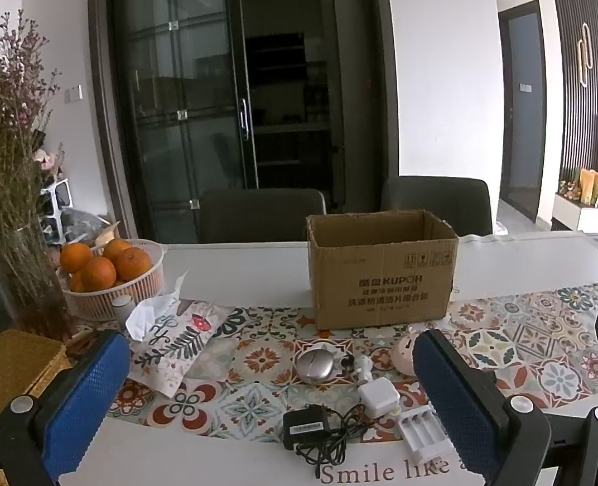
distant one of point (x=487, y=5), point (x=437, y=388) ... Point (x=487, y=5)
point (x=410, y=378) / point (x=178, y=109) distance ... 170.5 cm
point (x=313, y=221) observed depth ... 62.3 cm
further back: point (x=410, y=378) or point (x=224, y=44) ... Point (x=224, y=44)
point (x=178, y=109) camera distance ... 165.2 cm
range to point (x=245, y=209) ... 95.1 cm
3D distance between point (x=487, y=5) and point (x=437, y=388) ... 191.9 cm
